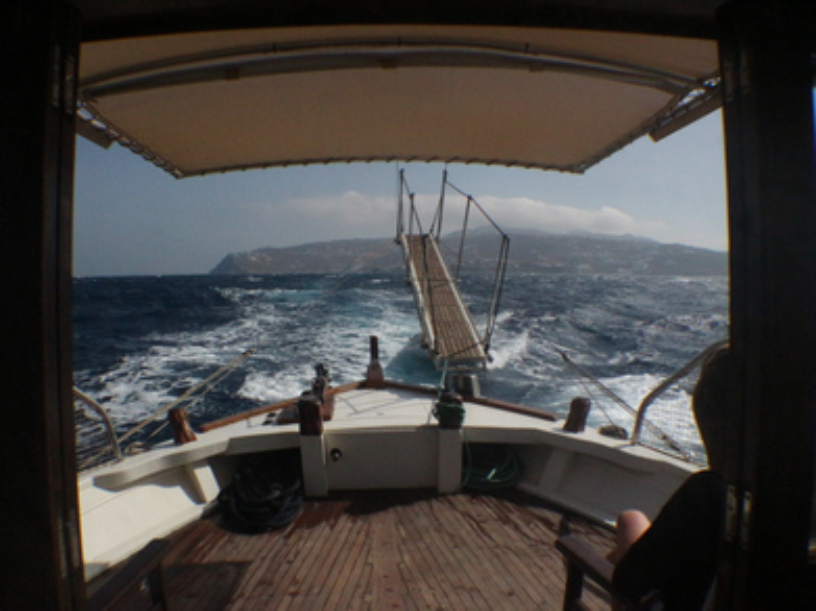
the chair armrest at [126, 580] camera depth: 149.8 centimeters
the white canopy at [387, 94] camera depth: 242.7 centimeters
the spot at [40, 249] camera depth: 125.5 centimeters
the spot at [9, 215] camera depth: 124.6 centimeters
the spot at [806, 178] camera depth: 122.8 centimeters
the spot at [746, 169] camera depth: 124.9 centimeters
